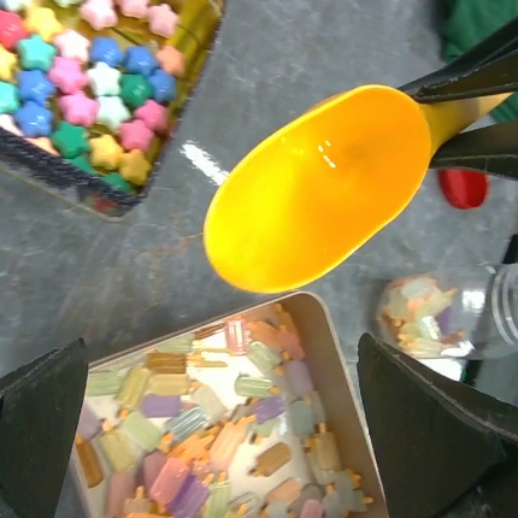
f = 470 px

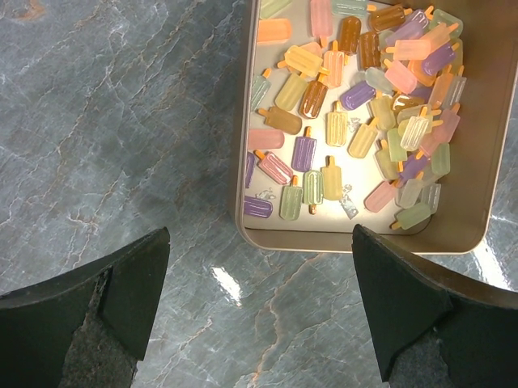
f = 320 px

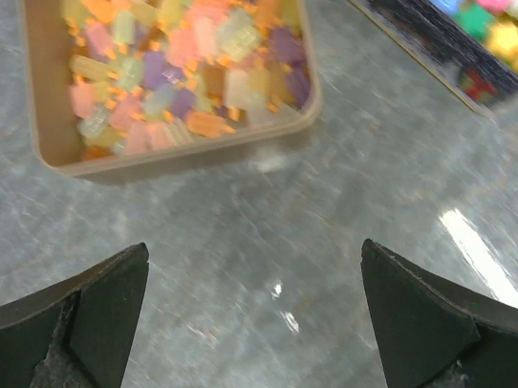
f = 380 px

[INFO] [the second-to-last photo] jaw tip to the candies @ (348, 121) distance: 0.146 m
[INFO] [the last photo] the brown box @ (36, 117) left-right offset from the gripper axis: Left: 0.146 m
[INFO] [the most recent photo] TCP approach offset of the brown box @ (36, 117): 0.123 m
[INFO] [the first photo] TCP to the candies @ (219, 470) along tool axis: 0.030 m
